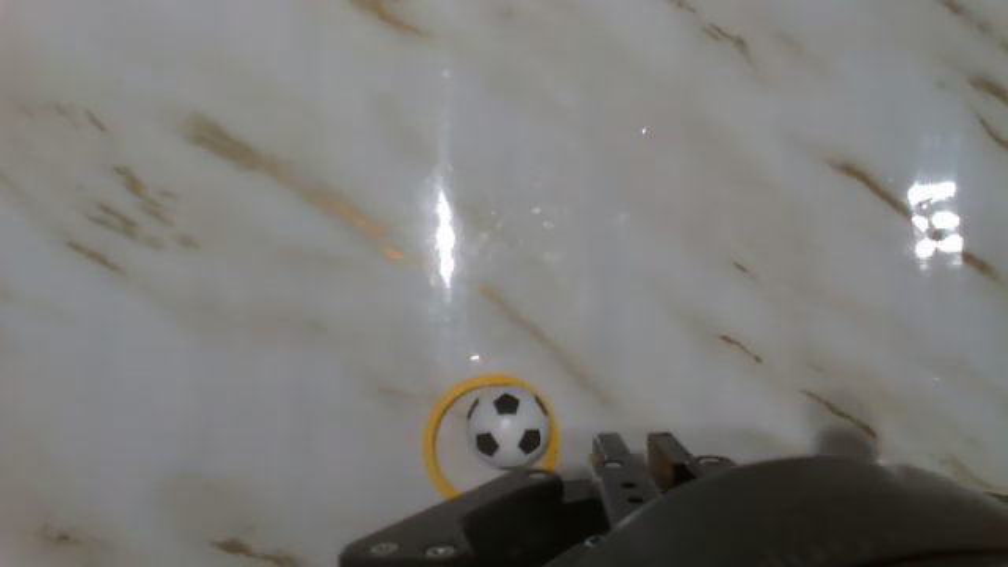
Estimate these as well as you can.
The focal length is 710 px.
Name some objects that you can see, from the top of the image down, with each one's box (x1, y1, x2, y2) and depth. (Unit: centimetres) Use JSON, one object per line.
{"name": "yellow ring", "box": [424, 375, 559, 498], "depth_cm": 31.4}
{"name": "black and white ball", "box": [466, 386, 550, 469], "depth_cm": 28.5}

